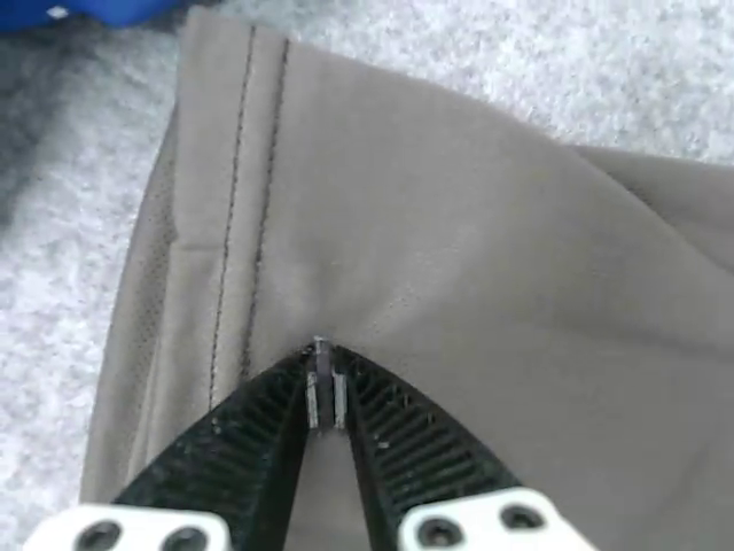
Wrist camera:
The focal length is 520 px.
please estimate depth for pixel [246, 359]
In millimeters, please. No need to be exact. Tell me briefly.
117 millimetres from the camera.
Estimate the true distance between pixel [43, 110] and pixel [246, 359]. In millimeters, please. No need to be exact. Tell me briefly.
About 70 millimetres.
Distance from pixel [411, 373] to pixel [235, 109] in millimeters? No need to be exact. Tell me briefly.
It's about 72 millimetres.
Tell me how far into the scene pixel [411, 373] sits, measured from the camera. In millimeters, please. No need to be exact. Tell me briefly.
Estimated at 121 millimetres.
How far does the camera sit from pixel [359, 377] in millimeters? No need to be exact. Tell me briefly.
110 millimetres or so.
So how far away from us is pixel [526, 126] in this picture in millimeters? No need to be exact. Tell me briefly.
About 118 millimetres from the camera.
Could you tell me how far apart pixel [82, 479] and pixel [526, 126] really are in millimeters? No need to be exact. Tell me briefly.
Close to 130 millimetres.
